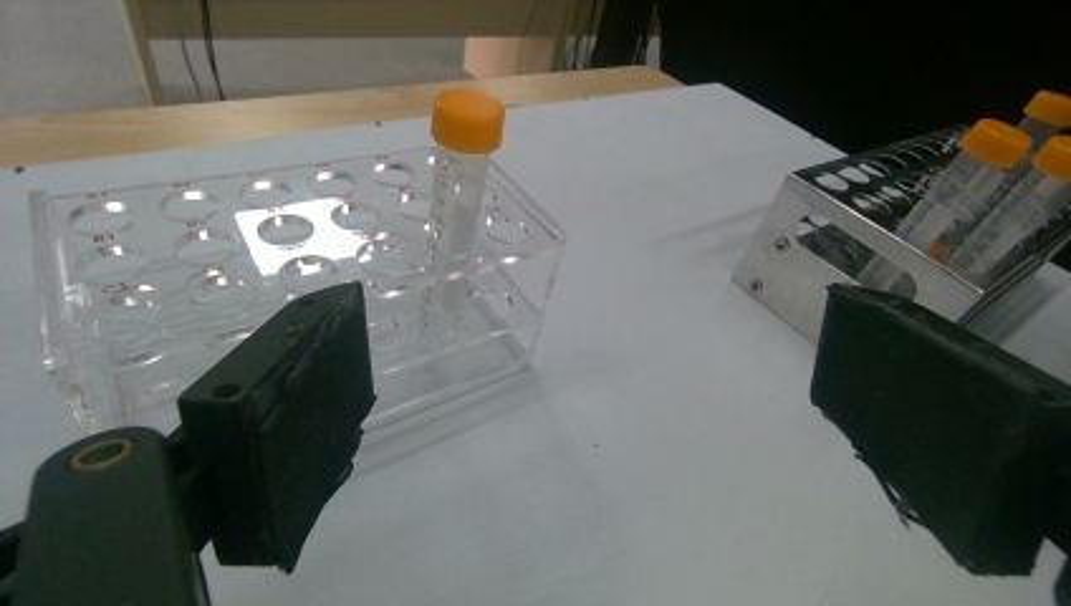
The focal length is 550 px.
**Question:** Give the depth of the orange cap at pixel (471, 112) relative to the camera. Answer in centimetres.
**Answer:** 15.5 cm

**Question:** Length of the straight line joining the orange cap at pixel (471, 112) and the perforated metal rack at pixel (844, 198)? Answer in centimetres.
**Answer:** 21.0 cm

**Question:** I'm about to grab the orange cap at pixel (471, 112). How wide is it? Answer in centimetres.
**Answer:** 2.0 cm

